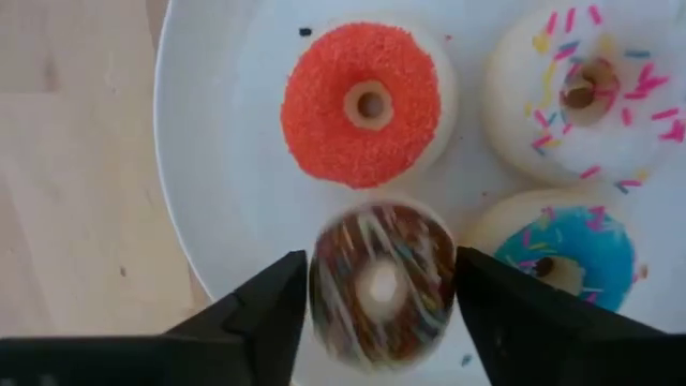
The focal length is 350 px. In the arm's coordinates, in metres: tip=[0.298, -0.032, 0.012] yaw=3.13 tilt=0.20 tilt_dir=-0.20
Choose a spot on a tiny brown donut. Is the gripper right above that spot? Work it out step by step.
Tiny brown donut: at (382, 268)
Going straight down, the gripper lands at: (377, 257)
Gap right in the image ≈ 0.003 m
Gap up in the image ≈ 0.007 m (measured in the arm's xy plane; from this camera angle, the point appears below the landing spot)
Image right, in the arm's axes = (cos(yaw), sin(yaw)) = (cos(3.13), sin(3.13)) = (-1.000, 0.012)
Image up, in the arm's axes = (-sin(yaw), cos(yaw)) = (-0.012, -1.000)
Move = gap right × image right + gap up × image up = 0.003 × (-1.000, 0.012) + 0.007 × (-0.012, -1.000) = (-0.003, -0.007) m
Goal = tip + move = (0.298, -0.032) + (-0.003, -0.007) = (0.295, -0.039) m
Distance to move = √((-0.003)² + (-0.007)²) = 0.008 m
Lined up (within 0.02 m)? 0.008 < 0.02, so yes
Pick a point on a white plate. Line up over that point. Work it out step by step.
White plate: at (251, 209)
Going straight down, the gripper lands at: (377, 257)
Gap right in the image ≈ -0.044 m
Gap up in the image ≈ 0.010 m
Image right, in the arm's axes = (cos(yaw), sin(yaw)) = (cos(3.13), sin(3.13)) = (-1.000, 0.012)
Image up, in the arm's axes = (-sin(yaw), cos(yaw)) = (-0.012, -1.000)
Move = gap right × image right + gap up × image up = -0.044 × (-1.000, 0.012) + 0.010 × (-0.012, -1.000) = (0.044, -0.011) m
Goal = tip + move = (0.298, -0.032) + (0.044, -0.011) = (0.342, -0.043) m
Distance to move = √(0.044² + (-0.011)²) = 0.045 m
Lined up before the move (within 0.02 m)? 0.045 ≥ 0.02, so no
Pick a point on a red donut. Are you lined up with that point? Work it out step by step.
Red donut: at (370, 106)
Going straight down, the gripper lands at: (377, 257)
Gap right in the image ≈ -0.003 m
Gap up in the image ≈ 0.046 m
Image right, in the arm's axes = (cos(yaw), sin(yaw)) = (cos(3.13), sin(3.13)) = (-1.000, 0.012)
Image up, in the arm's axes = (-sin(yaw), cos(yaw)) = (-0.012, -1.000)
Move = gap right × image right + gap up × image up = -0.003 × (-1.000, 0.012) + 0.046 × (-0.012, -1.000) = (0.002, -0.046) m
Goal = tip + move = (0.298, -0.032) + (0.002, -0.046) = (0.300, -0.078) m
Distance to move = √(0.002² + (-0.046)²) = 0.046 m
Lined up (within 0.02 m)? 0.046 ≥ 0.02, so no
